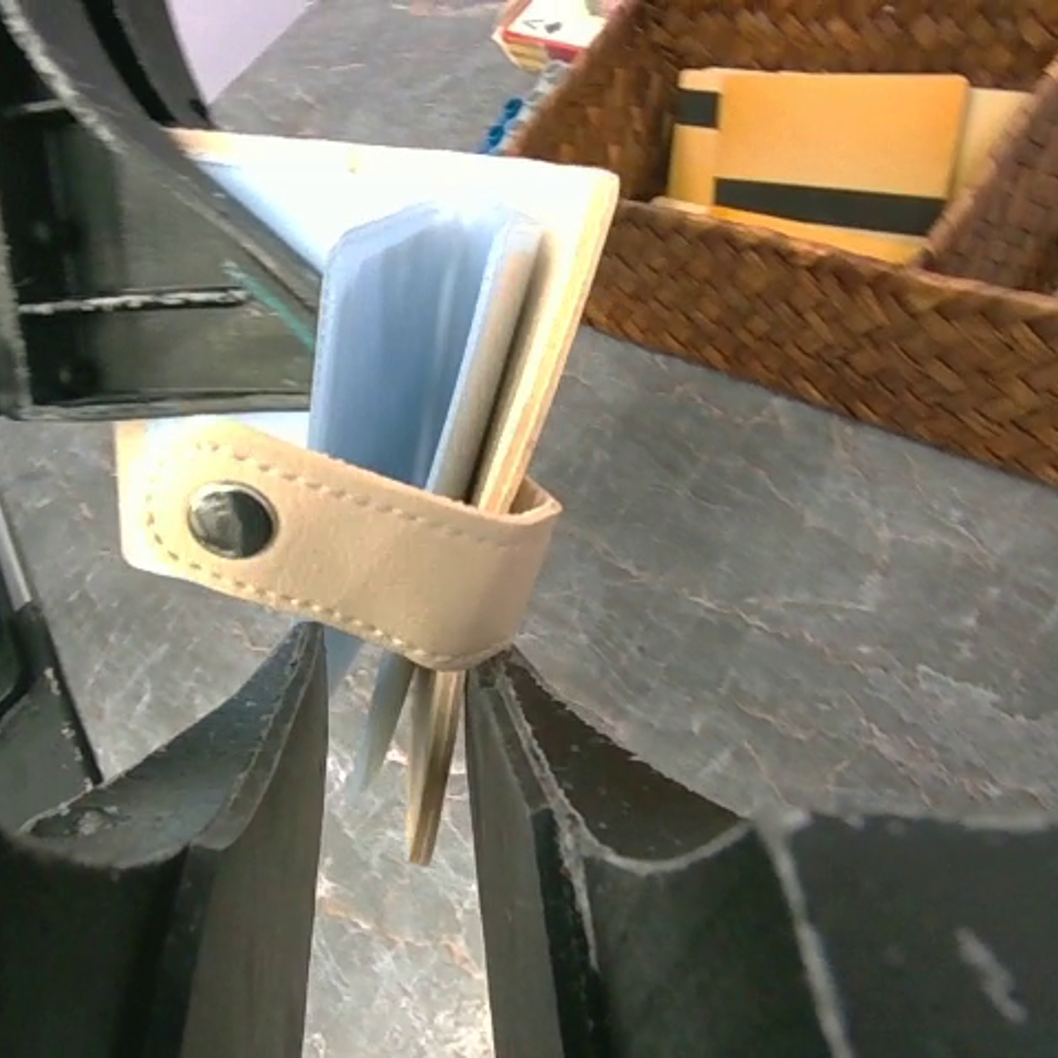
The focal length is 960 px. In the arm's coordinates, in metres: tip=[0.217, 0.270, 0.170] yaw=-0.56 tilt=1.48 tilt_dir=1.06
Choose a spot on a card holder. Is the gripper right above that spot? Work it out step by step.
Card holder: at (329, 549)
Going straight down, the gripper lands at: (395, 639)
Gap right in the picture ~ 0.011 m, ignoring height (the point only appears left of the landing spot because of the viewpoint)
Gap up in the picture ~ -0.008 m, ignoring height (the point only appears above the landing spot because of the viewpoint)
Picture right, in the arm's axes = (cos(yaw), sin(yaw)) = (cos(-0.56), sin(-0.56)) = (0.847, -0.531)
Picture up, in the arm's axes = (-sin(yaw), cos(yaw)) = (0.531, 0.847)
Move = gap right * picture right + gap up * picture up = 0.011 * (0.847, -0.531) + (-0.008) * (0.531, 0.847) = (0.005, -0.013) m
New position = tip + move = (0.217, 0.270) + (0.005, -0.013) = (0.222, 0.257) m
Distance to move = sqrt(0.005**2 + (-0.013)**2) = 0.014 m
Lined up (within 0.02 m)? 0.014 < 0.02, so yes
